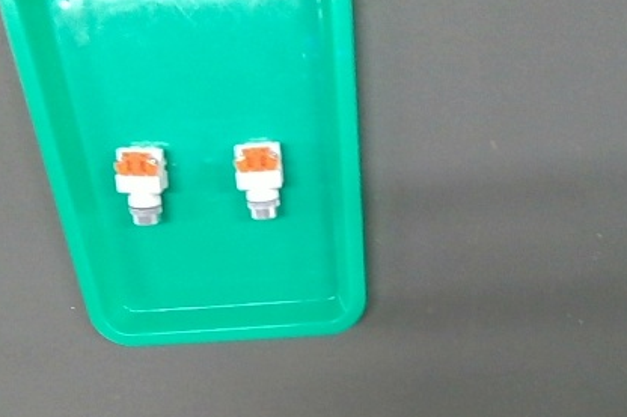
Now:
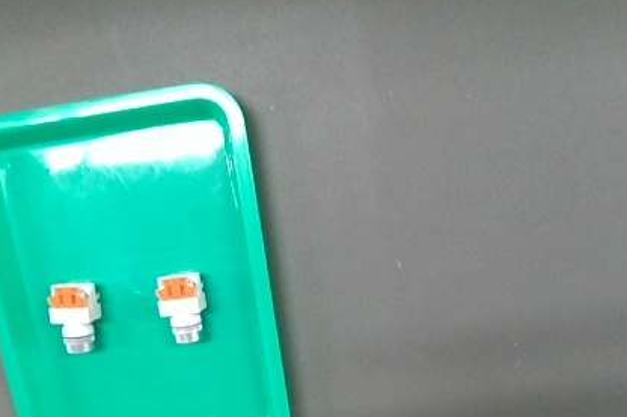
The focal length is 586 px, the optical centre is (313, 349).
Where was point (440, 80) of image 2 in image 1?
out of view
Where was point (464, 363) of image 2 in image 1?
[546, 252]
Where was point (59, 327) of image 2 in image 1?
[125, 196]
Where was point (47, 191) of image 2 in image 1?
[109, 37]
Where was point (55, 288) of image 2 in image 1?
[121, 152]
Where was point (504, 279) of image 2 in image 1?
[602, 165]
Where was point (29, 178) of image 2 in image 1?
[88, 19]
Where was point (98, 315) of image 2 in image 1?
[166, 184]
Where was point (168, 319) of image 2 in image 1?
[244, 193]
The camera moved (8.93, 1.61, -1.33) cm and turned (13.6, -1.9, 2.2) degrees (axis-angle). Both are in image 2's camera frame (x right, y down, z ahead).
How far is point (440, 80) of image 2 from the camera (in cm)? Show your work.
In image 1: out of view, so can't triangulate
Depth by eye ~ 49.1 cm
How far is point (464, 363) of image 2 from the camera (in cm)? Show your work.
In image 1: (546, 252)
Lens distortion: small
Without the rotation = (546, 252) rotated by (-13.6, 1.9, -2.2) degrees = (564, 382)
Shift in x = 564 - 464 = 100 px
Pixels from centre = 564 - 313 = 251 px
Depth = (focal length * move right - pixels from centre * move ahead) / shift = (586 * 8.93 - 251 * (-1.33)) / 100 = (5232.98 - (-333.83)) / 100 = 5566.81 / 100 = 55.7 cm
